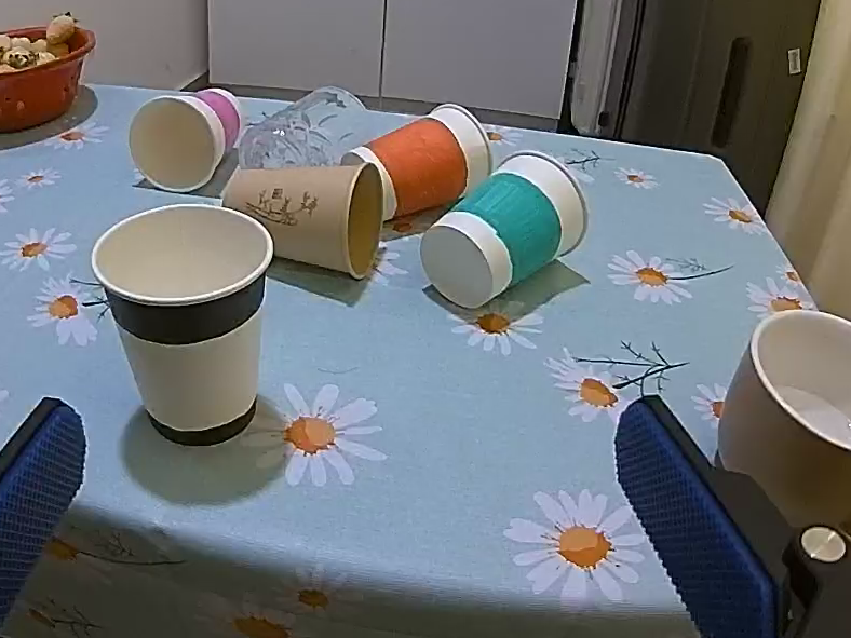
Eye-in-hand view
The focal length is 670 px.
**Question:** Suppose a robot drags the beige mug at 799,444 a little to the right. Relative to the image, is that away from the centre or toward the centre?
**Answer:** Away from the centre

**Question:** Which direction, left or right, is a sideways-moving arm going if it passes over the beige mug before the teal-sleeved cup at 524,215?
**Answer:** Left

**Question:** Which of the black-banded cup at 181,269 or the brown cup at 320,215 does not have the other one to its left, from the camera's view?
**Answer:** The black-banded cup

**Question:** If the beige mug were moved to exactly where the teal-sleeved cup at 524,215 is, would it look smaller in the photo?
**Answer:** Yes

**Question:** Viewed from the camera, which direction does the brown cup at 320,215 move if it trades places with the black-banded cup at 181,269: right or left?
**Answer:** Left

